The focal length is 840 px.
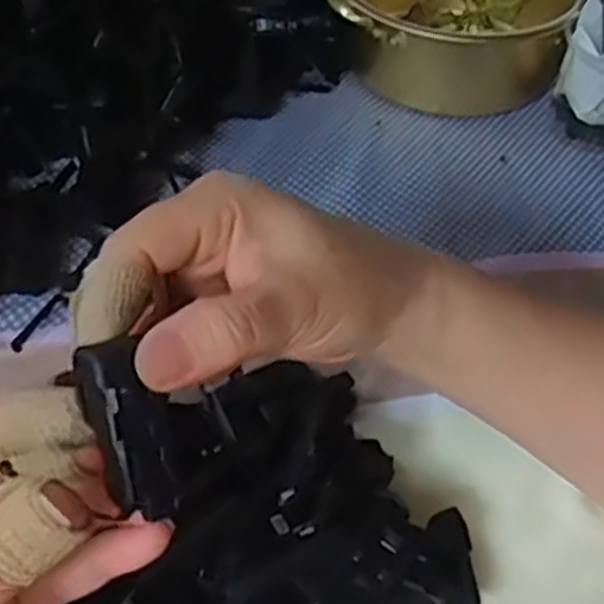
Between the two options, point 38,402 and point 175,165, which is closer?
point 38,402

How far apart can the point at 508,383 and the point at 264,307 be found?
13.5 centimetres

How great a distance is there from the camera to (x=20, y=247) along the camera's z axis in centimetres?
46.9

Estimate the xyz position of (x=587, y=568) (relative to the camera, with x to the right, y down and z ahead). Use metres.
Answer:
(0.125, 0.116, 0.367)

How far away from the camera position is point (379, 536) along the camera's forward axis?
0.320 m

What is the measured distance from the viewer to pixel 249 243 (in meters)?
0.252

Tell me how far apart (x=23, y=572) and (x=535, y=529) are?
9.54 inches

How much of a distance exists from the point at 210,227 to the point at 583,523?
23.3 cm

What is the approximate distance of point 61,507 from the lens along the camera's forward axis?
20.0 centimetres

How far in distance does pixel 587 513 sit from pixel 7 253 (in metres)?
0.324

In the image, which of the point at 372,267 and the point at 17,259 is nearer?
the point at 372,267

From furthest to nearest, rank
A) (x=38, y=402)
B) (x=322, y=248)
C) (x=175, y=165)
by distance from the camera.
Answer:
(x=175, y=165) > (x=322, y=248) > (x=38, y=402)

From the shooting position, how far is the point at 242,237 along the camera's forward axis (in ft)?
0.829

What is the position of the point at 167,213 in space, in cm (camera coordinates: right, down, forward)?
(-3.9, -2.6, 24.8)

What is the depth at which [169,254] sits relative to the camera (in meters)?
0.245

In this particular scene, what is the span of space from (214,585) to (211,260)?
11.4cm

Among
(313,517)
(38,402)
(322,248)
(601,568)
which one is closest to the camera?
(38,402)

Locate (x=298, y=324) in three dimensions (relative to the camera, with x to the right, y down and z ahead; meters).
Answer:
(-0.001, 0.006, 0.243)

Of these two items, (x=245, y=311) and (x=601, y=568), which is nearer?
(x=245, y=311)

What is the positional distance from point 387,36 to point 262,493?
0.356m

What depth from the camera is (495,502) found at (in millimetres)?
379

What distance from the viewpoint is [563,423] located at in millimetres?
338

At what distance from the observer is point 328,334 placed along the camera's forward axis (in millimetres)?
253
